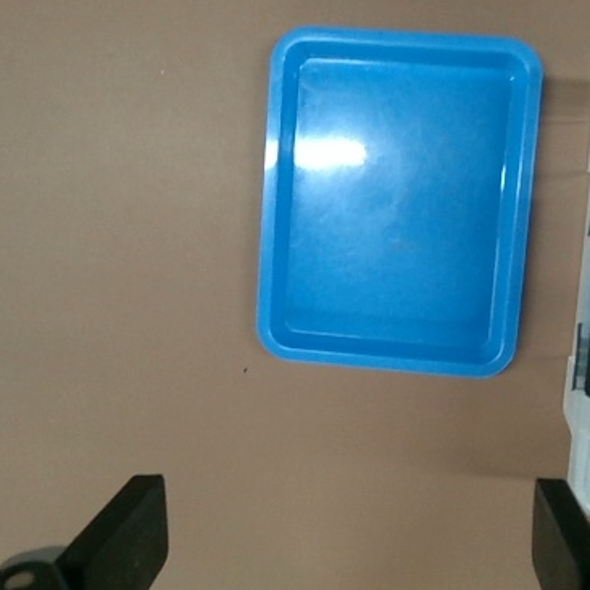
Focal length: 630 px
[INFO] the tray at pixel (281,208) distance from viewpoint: 25.1 inches.
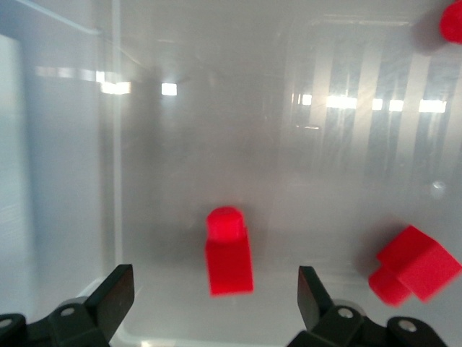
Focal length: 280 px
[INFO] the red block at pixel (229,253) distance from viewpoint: 7.2 inches.
